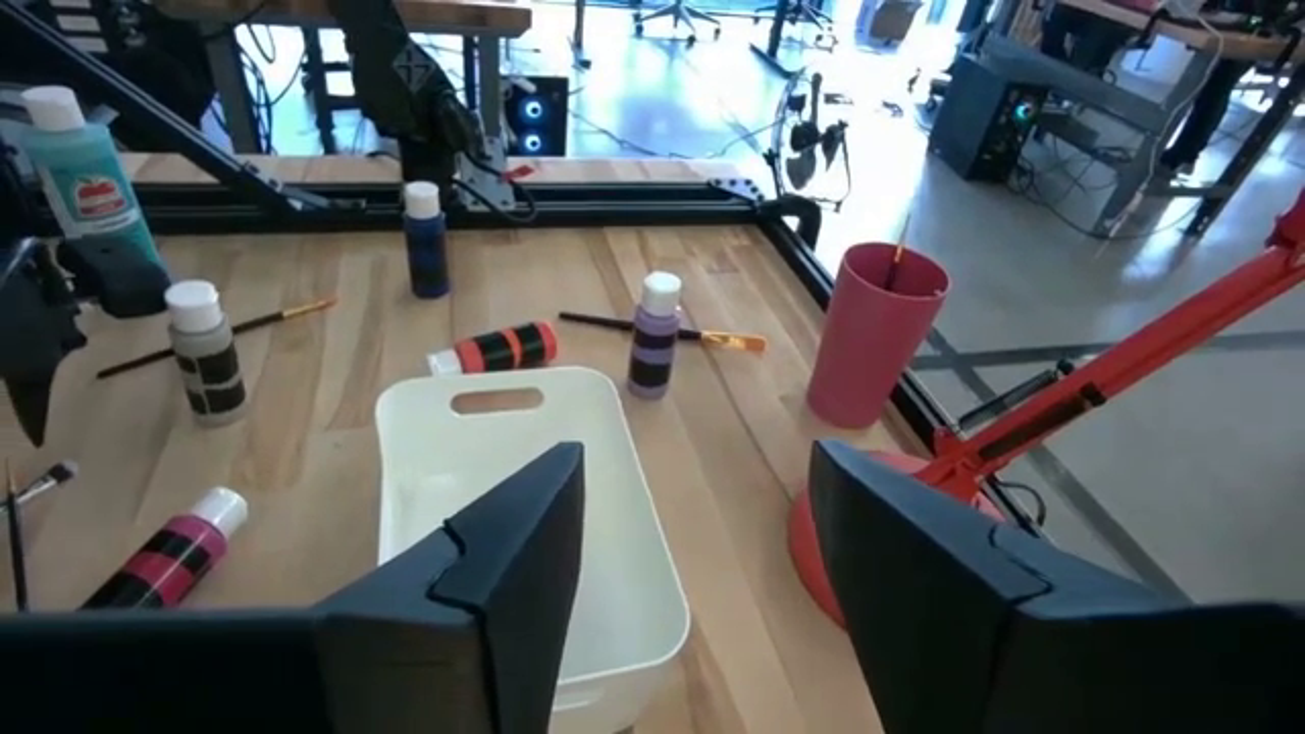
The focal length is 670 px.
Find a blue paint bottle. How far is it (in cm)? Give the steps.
Location: (423, 217)
Endpoints: (421, 181), (430, 299)
Size in pixels = √((430 − 421)² + (299 − 181)²) = 118 px
Real size ≈ 10.3 cm
Distance = focal length × real size / size in pixels = 670 × 10.3 / 118 = 58.5 cm
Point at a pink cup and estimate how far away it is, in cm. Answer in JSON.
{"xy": [877, 319], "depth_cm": 45.5}
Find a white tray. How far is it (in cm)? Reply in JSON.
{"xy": [451, 451], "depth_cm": 42.4}
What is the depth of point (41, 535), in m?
0.372
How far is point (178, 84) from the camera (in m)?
1.506
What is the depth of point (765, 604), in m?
0.393
